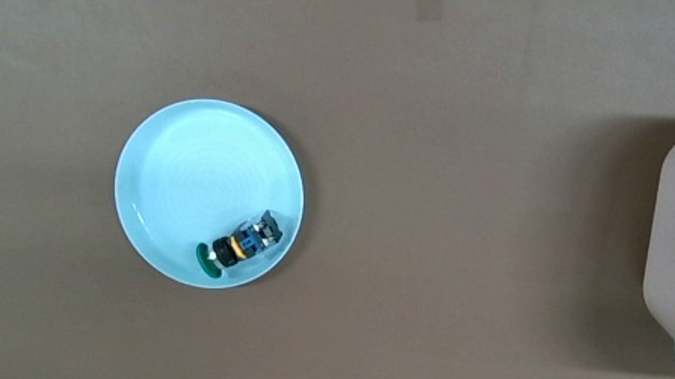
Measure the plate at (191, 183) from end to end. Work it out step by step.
Physical size: about 18.3 cm
Edge pixels: (209, 100), (209, 289)
Size in the image = 289 - 100 = 189 px
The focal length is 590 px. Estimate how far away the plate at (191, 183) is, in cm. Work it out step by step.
Depth = focal length * physical size / size in the image = 590 * 18.3 / 189 = 57.1 cm
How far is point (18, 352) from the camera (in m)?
0.630
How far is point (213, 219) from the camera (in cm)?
58.4
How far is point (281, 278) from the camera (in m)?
0.595
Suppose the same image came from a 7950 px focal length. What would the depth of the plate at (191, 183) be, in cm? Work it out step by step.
Depth = focal length * physical size / size in the image = 7950 * 18.3 / 189 = 769.8 cm
